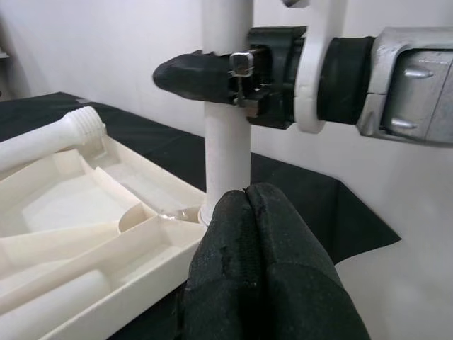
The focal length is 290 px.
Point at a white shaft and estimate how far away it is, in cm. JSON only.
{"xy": [81, 125], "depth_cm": 40.3}
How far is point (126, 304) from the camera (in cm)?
20.7
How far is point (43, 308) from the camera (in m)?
0.21
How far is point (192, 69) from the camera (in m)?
0.15
